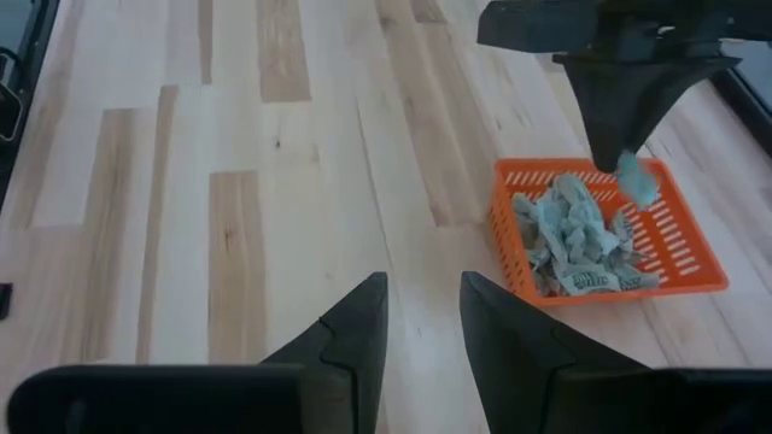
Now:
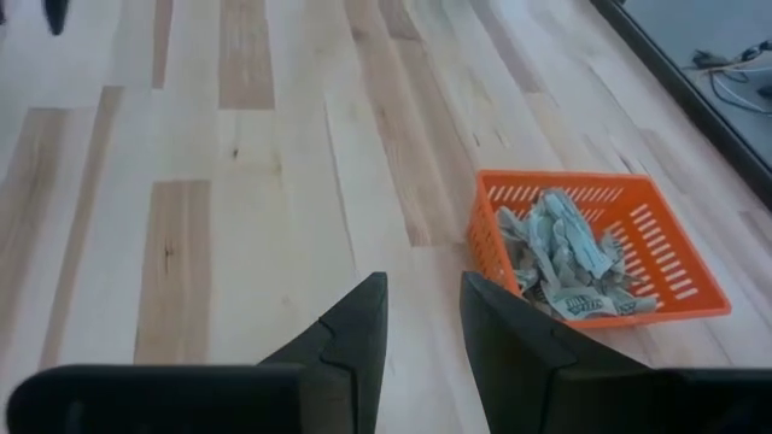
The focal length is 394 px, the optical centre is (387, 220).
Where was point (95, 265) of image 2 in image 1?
[171, 247]
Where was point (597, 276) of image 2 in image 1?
[606, 254]
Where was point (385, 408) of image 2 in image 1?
[413, 365]
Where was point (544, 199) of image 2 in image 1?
[559, 183]
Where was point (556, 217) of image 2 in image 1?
[570, 201]
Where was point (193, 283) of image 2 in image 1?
[250, 261]
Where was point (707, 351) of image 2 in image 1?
[709, 321]
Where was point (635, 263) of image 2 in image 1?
[644, 241]
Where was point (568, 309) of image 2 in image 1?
[574, 284]
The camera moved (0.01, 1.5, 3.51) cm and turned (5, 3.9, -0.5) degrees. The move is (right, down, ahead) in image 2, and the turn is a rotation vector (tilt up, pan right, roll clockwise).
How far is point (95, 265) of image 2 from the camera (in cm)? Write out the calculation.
Match in image 1: (171, 247)
Lens distortion: small
Corrected for the turn = (171, 247) rotated by (-5, -3.9, 0.5) degrees = (132, 282)
Disparity in x = 132 - 95 = 37 px
Pixels from centre = 132 - 387 = -255 px
Depth = (focal length * move right - pixels from centre * move ahead) / disparity = (394 * 0.01 - (-255) * 3.51) / 37 = (3.94 - (-895.05)) / 37 = 898.99 / 37 = 24.3 cm
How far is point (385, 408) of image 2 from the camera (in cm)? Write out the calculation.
Match in image 1: (413, 365)
Lens distortion: small
Corrected for the turn = (413, 365) rotated by (-5, -3.9, 0.5) degrees = (385, 405)
Disparity in y = 405 - 408 = -3 px, too small to triangulate
Estimated depth ≈ 22.9 cm
